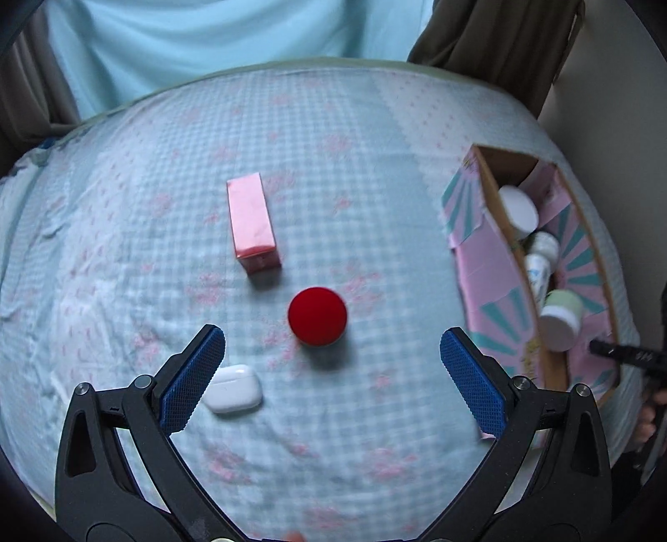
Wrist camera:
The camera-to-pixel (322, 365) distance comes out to 9.3 in.
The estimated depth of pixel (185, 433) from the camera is 7.3 in.
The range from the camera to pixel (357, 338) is 9.8 in.
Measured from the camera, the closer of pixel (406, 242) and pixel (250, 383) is pixel (250, 383).
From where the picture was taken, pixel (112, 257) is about 10.3 in away.
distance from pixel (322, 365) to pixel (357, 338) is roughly 1.8 in
